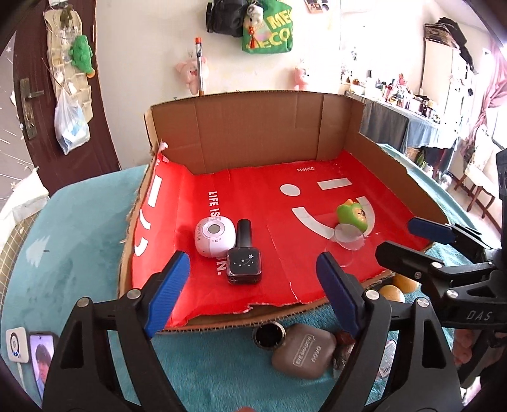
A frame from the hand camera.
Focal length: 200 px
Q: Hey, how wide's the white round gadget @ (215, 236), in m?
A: 0.046 m
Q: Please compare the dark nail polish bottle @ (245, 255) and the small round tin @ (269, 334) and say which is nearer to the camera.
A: The small round tin
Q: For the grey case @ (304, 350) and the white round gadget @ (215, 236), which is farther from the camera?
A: The white round gadget
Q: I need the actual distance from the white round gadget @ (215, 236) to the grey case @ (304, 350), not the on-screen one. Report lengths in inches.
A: 5.6 in
